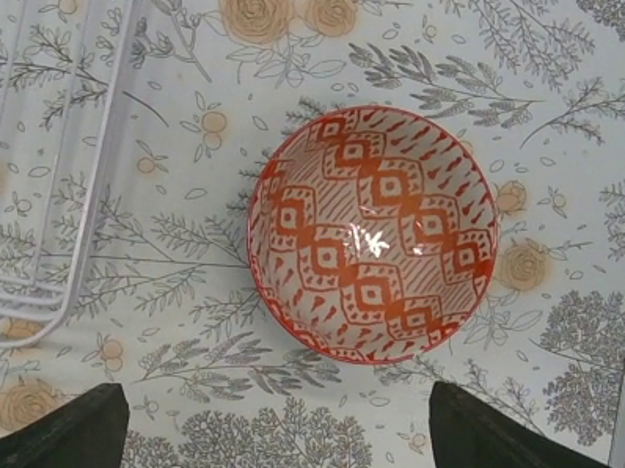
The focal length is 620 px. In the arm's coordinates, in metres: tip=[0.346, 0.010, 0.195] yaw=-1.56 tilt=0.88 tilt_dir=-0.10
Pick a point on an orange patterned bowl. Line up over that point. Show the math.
Orange patterned bowl: pixel (372, 236)
Going straight down, the gripper lands at: (236, 354)
Gap right in the image ~ 0.072 m
Gap up in the image ~ 0.063 m
Image right, in the arm's axes = (cos(yaw), sin(yaw)) = (cos(-1.56), sin(-1.56)) = (0.011, -1.000)
Image up, in the arm's axes = (-sin(yaw), cos(yaw)) = (1.000, 0.011)
Move = gap right * image right + gap up * image up = 0.072 * (0.011, -1.000) + 0.063 * (1.000, 0.011) = (0.064, -0.071) m
New position = tip + move = (0.346, 0.010) + (0.064, -0.071) = (0.410, -0.061) m
Length of the move = sqrt(0.064**2 + (-0.071)**2) = 0.096 m
Lined up before moving (within 0.02 m)? 0.096 >= 0.02, so no
